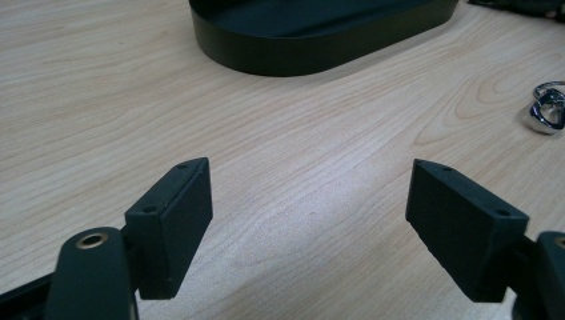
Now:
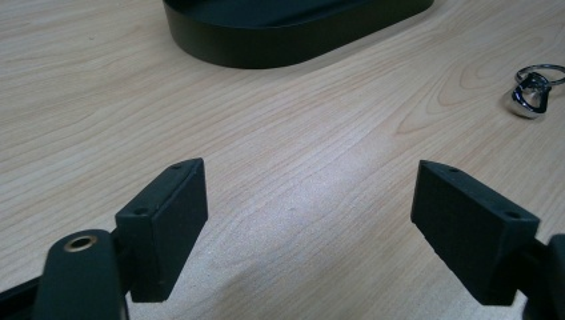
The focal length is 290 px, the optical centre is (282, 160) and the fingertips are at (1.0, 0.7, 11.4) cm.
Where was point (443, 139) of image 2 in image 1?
[459, 151]
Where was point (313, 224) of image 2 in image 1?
[333, 229]
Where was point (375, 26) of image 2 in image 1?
[394, 38]
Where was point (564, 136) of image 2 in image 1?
out of view
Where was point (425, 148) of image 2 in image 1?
[441, 160]
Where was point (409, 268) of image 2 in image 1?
[425, 276]
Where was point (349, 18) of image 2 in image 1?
[370, 30]
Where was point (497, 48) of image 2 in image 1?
[515, 63]
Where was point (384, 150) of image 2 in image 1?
[401, 160]
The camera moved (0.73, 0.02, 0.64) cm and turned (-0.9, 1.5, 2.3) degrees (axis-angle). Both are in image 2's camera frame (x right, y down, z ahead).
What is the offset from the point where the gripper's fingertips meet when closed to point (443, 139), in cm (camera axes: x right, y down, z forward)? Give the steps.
Same point in image 1: (459, 151)
Lens distortion: small
With the camera's turn undone = (459, 151) rotated by (0.9, -1.5, -2.3) degrees = (448, 140)
Shift in x = 448 − 443 = 5 px, too small to triangulate
Depth ≈ 17.3 cm
Right of the camera = (x − centre x) × depth ÷ focal length = (443 − 282) × 17.3 ÷ 290 = 9.6 cm
Down from the camera = (y − centre y) × depth ÷ focal length = (139 − 160) × 17.3 ÷ 290 = -1.3 cm
From the fingertips = (right, down, depth) − fingertips = (9.6, -1.3, 17.3) − (1.0, 0.7, 11.4) = (8.6, -2.0, 5.9) cm
Is that point where the fingertips would close? no
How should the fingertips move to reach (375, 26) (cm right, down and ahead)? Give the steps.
Same point in image 1: (394, 38)
Lens distortion: small
With the camera's turn undone = (394, 38) rotated by (0.9, -1.5, -2.3) degrees = (381, 30)
Shift in x = 381 − 375 = 6 px, too small to triangulate
Depth ≈ 24.9 cm
Right of the camera = (x − centre x) × depth ÷ focal length = (375 − 282) × 24.9 ÷ 290 = 8.0 cm
Down from the camera = (y − centre y) × depth ÷ focal length = (26 − 160) × 24.9 ÷ 290 = -11.5 cm
From the fingertips = (right, down, depth) − fingertips = (8.0, -11.5, 24.9) − (1.0, 0.7, 11.4) = (7.0, -12.2, 13.5) cm
Is that point where the fingertips would close? no
